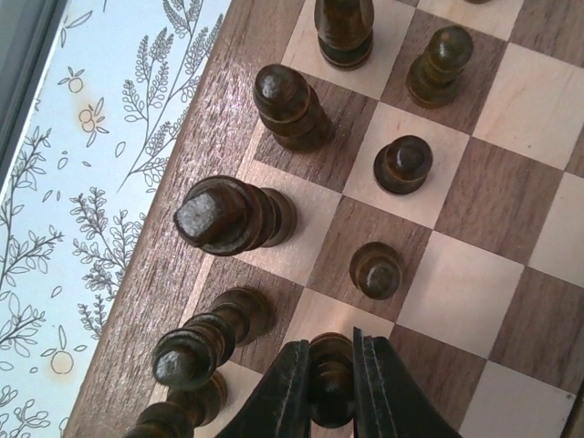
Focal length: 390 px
The z-distance from the camera to the spot at 310,115 is 10 centimeters.
The spot at 526,410 sits 11 centimeters from the camera.
The spot at 495,223 is at a depth of 11 centimeters.
